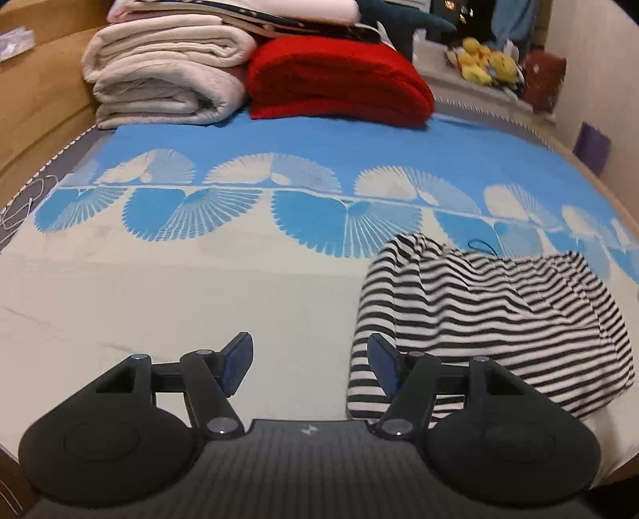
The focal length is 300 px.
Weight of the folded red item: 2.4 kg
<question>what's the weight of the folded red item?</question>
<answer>The folded red item weighs 2.4 kg.</answer>
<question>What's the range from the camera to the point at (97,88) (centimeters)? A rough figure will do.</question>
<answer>65 centimetres</answer>
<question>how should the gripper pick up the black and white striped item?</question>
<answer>Pinch a fold of the cloth and lift slowly, since it's soft and will change shape.</answer>
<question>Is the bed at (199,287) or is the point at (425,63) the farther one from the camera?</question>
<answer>the point at (425,63)</answer>
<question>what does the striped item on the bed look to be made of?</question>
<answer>It looks like soft, thin fabric.</answer>
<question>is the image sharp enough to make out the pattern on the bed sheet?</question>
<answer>Yes, the blue and white fan pattern on the sheet is clear enough to make out.</answer>
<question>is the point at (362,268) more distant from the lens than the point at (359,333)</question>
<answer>yep</answer>
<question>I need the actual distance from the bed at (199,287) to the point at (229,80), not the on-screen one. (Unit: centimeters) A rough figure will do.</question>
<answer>68 centimetres</answer>
